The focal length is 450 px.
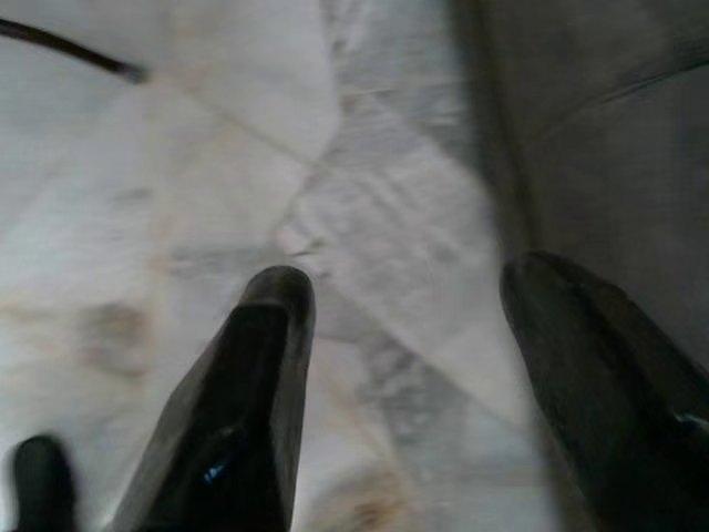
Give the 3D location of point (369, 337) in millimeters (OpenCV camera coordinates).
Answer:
(19, 114, 672)

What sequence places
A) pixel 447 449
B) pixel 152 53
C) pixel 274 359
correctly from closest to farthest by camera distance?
pixel 274 359
pixel 447 449
pixel 152 53

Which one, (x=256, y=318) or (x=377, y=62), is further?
(x=377, y=62)

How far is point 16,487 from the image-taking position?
0.57 metres

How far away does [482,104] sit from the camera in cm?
70.8

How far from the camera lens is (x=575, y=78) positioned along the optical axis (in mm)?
400

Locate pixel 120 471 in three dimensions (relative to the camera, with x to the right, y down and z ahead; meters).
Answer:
(-0.315, 0.279, 0.590)

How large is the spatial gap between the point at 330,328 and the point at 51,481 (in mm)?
407

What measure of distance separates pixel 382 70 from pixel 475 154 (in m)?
0.21

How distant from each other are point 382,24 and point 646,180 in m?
0.57

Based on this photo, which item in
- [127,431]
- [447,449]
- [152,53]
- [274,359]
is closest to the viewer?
[274,359]

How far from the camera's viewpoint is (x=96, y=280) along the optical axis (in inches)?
24.73

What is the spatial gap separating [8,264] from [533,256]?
742 millimetres

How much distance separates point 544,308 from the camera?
0.08 metres

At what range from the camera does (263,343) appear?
0.07 metres

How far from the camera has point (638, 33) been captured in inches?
13.93

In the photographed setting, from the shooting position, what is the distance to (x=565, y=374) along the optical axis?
0.248 feet

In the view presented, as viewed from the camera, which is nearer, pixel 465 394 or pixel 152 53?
pixel 465 394

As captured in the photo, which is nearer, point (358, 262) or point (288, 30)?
point (358, 262)

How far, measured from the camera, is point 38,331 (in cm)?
60.6

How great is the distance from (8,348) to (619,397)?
741 millimetres

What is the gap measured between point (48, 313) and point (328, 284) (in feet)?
1.28

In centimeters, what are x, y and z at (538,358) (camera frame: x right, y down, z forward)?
(3.5, 1.9, 8.6)
